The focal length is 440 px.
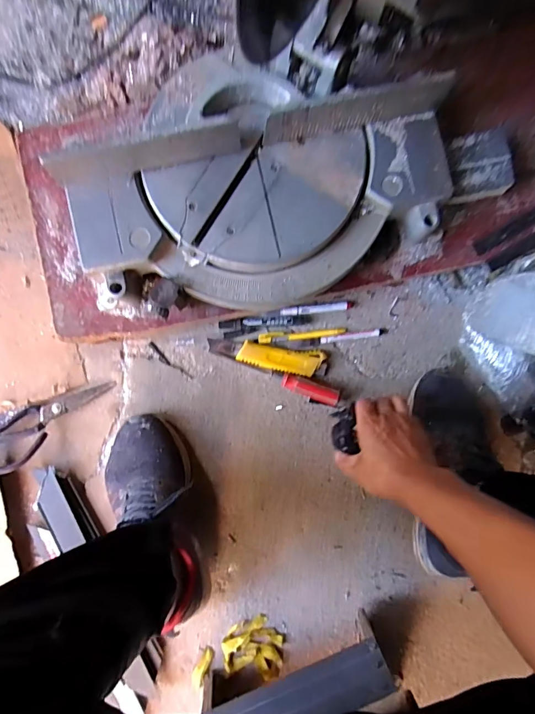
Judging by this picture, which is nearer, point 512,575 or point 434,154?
point 512,575

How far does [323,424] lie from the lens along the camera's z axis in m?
0.653

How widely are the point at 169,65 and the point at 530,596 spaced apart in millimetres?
707

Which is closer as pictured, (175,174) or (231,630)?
(175,174)

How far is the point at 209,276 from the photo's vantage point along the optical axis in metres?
0.566

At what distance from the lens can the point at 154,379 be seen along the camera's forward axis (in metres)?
0.638

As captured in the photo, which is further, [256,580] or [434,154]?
[256,580]

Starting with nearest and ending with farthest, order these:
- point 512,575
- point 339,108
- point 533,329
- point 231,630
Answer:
1. point 512,575
2. point 339,108
3. point 533,329
4. point 231,630

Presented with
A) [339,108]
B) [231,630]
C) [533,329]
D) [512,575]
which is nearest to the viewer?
[512,575]

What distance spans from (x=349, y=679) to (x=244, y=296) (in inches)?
19.01

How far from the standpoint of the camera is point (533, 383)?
2.003 ft

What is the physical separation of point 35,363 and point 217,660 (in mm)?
500

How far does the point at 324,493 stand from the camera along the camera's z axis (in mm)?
652

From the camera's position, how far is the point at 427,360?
2.165ft

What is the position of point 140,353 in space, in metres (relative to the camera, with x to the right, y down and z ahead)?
(-0.186, -0.005, 0.638)

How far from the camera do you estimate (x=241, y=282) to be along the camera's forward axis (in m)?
0.565

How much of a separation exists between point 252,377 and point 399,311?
9.59 inches

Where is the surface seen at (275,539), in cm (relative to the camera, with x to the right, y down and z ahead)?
(1.2, 27.0, 64.5)

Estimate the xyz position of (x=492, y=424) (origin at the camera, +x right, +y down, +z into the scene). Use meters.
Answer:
(0.340, 0.102, 0.660)

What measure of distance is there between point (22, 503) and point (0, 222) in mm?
400

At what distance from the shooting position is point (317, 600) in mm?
648

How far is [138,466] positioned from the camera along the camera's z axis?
0.587 metres

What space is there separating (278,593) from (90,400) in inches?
15.62
